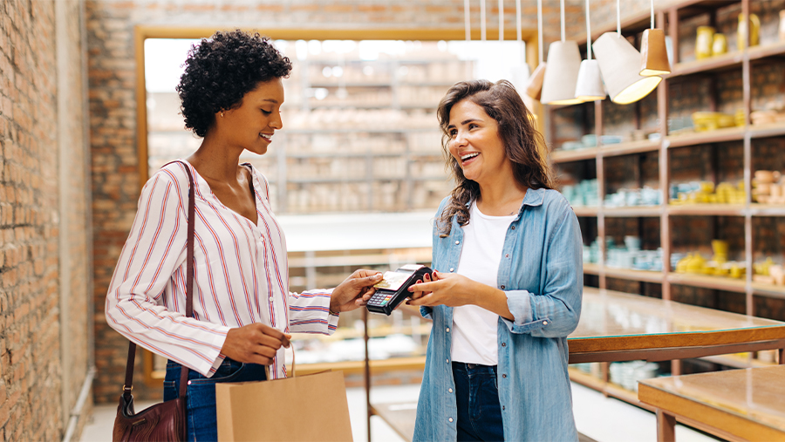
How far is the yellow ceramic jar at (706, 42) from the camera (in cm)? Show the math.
Opposite edges: (705, 25), (703, 58)
Physical size ≈ 23.5 cm
Size in pixels = √((705 − 703)² + (58 − 25)²) = 33 px
Focal length ≈ 610 px
Depth = focal length × physical size ÷ size in pixels = 610 × 23.5 ÷ 33 = 434.4 cm
